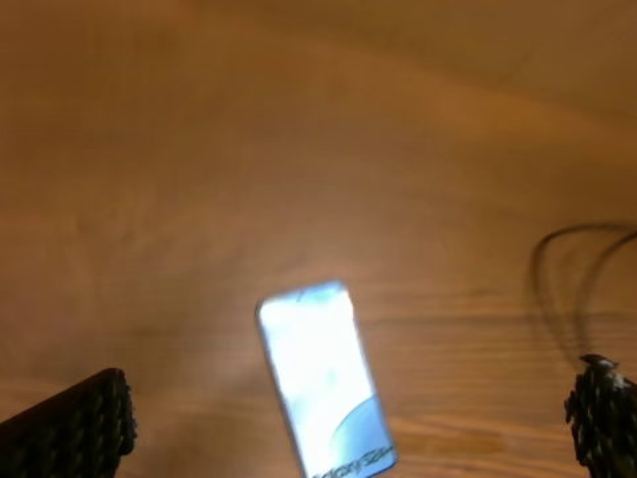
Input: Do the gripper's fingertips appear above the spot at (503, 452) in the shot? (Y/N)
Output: Y.
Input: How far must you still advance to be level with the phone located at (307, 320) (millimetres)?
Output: 223 millimetres.
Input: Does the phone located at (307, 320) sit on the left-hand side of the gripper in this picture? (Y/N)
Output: Y.
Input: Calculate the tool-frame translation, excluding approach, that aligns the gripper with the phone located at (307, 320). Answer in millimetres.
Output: Left: 27 millimetres, down: 147 millimetres.
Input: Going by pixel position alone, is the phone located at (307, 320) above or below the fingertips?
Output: Above.
